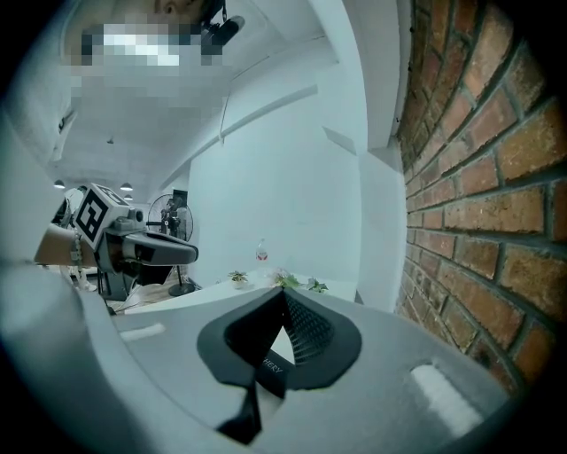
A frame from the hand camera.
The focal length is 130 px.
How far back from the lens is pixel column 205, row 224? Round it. 152cm
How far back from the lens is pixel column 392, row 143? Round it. 46cm
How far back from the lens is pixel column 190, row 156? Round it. 182cm
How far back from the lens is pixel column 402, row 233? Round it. 46cm
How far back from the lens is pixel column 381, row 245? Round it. 51cm
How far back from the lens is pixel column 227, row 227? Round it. 129cm
